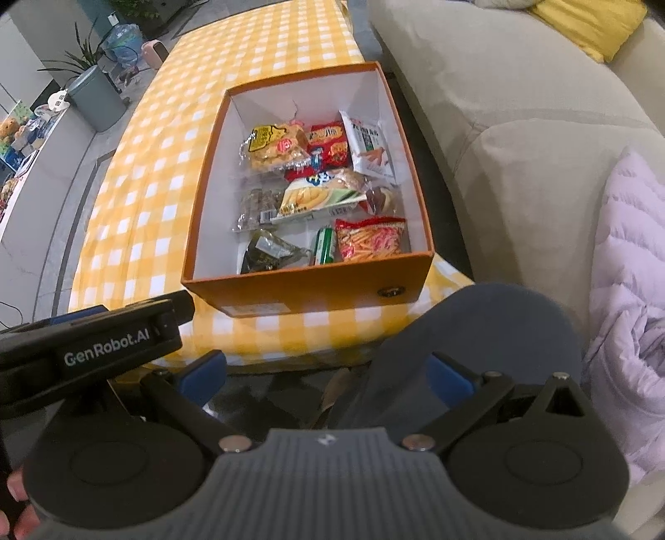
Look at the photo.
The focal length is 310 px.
### Compare the depth of the spot at pixel x=279, y=81 and the spot at pixel x=444, y=144; which is closer to the camera?
spot at pixel x=279, y=81

### Estimate depth: the spot at pixel x=545, y=65. (Unit: cm) Just the number.
45.6

### How far does the spot at pixel x=279, y=81 sit from the spot at pixel x=444, y=144, in cm? Just the number.
40.0

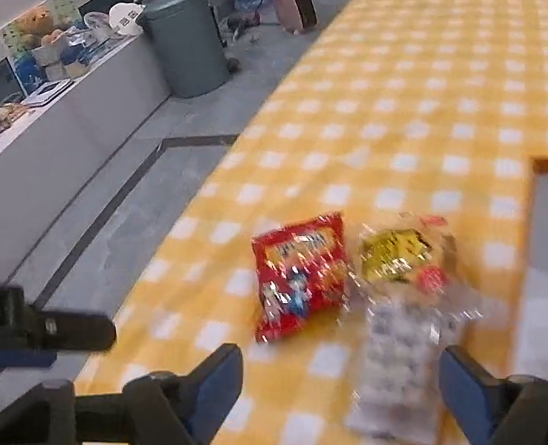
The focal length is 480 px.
### Compare the depth of the spot at pixel x=115, y=296 and the spot at pixel x=425, y=146; which is closer to the camera?
spot at pixel x=425, y=146

### Estimate depth: the spot at pixel x=59, y=442. (Unit: cm) Just the number.
6.7

### How far does the spot at pixel x=425, y=146 sit from the spot at pixel x=115, y=296, in cm? Just the number.
84.4

